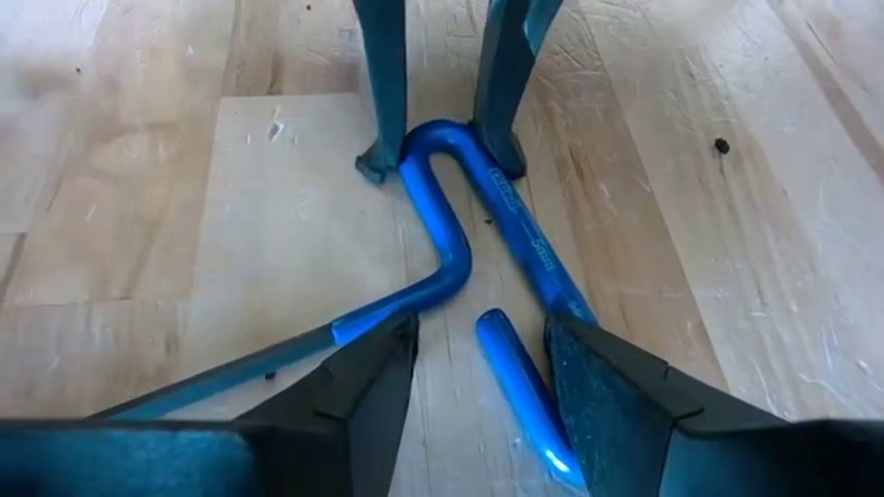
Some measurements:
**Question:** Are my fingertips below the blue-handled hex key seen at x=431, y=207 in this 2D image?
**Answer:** yes

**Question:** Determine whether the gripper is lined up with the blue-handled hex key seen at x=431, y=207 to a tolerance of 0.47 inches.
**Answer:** no

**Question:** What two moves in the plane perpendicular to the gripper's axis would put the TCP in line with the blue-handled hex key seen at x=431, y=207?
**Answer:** left: 0.5 inches, up: 1.0 inches

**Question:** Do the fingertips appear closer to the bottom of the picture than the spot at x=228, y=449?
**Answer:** no

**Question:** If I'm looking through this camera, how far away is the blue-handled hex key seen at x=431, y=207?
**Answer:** 4.8 inches

